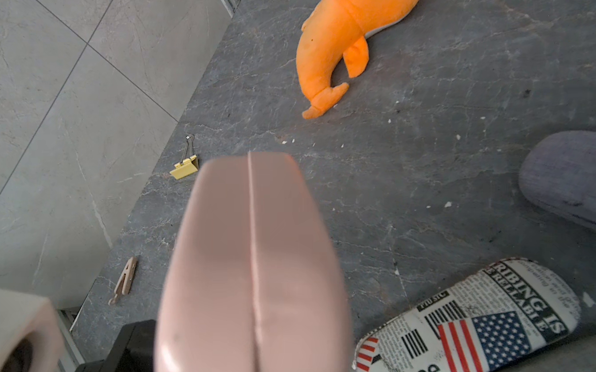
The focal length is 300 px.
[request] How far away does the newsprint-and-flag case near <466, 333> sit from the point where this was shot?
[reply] roughly 237 millimeters
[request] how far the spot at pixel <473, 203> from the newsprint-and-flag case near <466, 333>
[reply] roughly 117 millimeters
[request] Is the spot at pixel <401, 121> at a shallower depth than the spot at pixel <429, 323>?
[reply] no
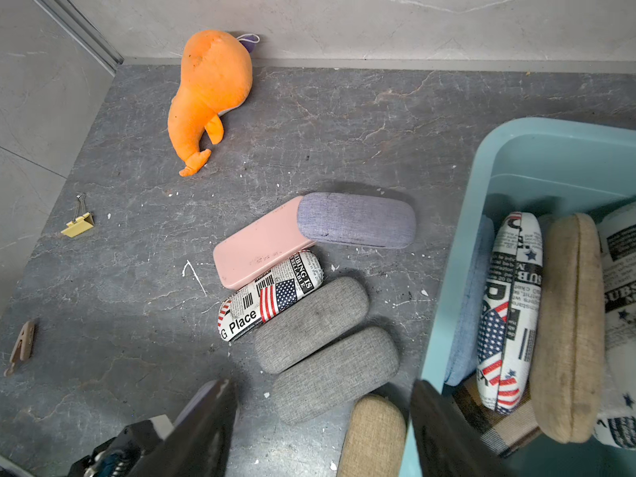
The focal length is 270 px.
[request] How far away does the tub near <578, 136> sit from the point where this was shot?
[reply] roughly 185 millimeters
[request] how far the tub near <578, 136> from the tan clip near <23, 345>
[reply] roughly 770 millimeters
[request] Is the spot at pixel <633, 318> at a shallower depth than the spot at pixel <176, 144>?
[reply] yes
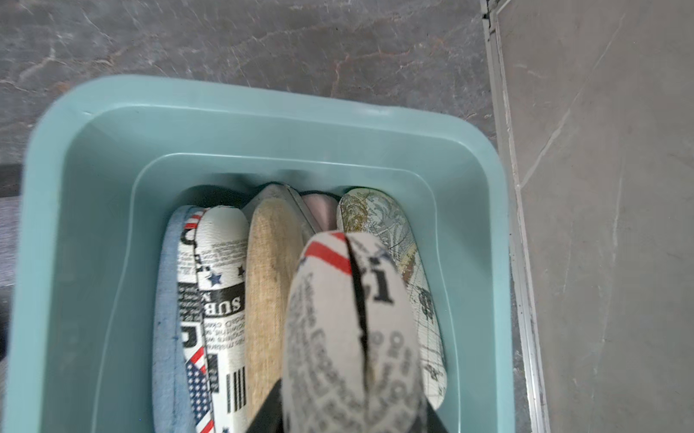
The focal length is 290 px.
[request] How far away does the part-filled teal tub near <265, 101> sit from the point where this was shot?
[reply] roughly 140 millimeters
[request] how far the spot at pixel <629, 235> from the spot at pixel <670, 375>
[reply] roughly 132 millimeters
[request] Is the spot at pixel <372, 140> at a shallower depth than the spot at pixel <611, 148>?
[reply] yes
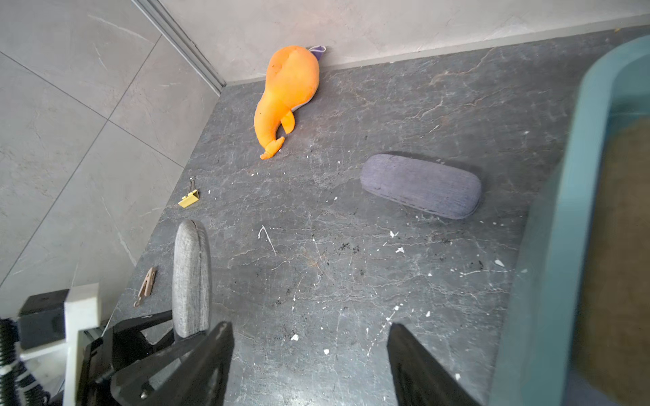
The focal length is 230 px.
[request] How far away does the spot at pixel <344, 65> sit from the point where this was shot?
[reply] roughly 522 millimeters
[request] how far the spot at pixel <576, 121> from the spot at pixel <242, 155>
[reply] roughly 538 millimeters
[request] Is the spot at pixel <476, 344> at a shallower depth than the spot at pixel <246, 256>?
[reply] yes
